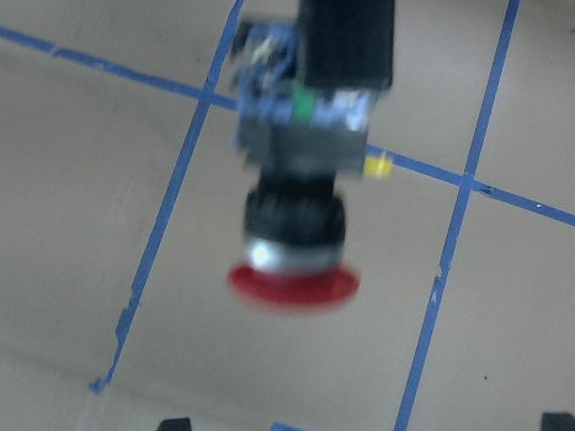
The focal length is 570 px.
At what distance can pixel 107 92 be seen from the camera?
0.493 m

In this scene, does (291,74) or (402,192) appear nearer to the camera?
(291,74)

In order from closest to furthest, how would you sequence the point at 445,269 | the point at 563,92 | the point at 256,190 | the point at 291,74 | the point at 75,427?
the point at 291,74 < the point at 256,190 < the point at 75,427 < the point at 445,269 < the point at 563,92

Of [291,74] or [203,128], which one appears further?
[203,128]

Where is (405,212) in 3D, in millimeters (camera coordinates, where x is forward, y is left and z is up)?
(493, -103, 3)

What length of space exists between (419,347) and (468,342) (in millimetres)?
44

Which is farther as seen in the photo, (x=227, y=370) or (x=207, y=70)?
(x=207, y=70)

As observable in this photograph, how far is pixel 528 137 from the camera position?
1.674ft

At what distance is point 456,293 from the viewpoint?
0.484 metres

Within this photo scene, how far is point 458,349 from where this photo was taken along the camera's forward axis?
477 millimetres

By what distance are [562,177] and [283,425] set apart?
32.8 cm

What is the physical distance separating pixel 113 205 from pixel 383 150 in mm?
234

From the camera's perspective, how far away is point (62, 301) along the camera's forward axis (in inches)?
18.31

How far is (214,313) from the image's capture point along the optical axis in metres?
0.470

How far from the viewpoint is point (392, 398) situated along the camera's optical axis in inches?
18.42

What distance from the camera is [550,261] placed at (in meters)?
0.493

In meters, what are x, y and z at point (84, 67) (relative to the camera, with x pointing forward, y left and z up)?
(0.496, 0.172, 0.126)

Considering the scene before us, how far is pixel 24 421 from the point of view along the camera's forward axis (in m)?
0.449

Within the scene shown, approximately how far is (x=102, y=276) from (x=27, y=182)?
0.099m

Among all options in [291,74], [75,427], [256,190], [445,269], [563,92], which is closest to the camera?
[291,74]

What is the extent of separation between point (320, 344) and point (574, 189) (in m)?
0.270

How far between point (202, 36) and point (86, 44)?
0.322 ft

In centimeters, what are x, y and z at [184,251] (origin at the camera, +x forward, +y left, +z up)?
(47.7, 8.5, -3.0)
